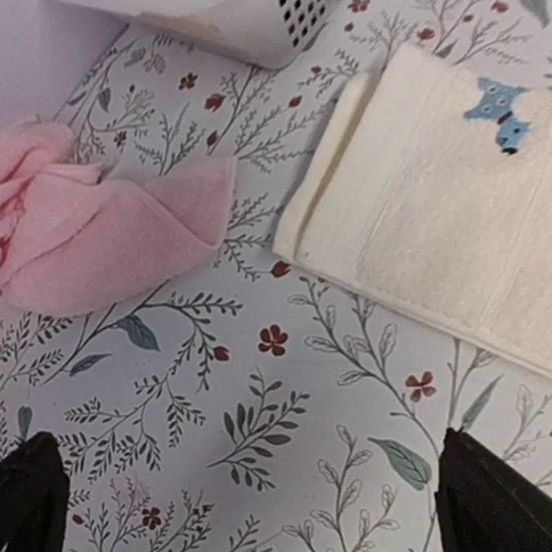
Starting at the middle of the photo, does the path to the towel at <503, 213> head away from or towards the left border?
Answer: Away from
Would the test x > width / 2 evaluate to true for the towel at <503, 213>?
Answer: Yes
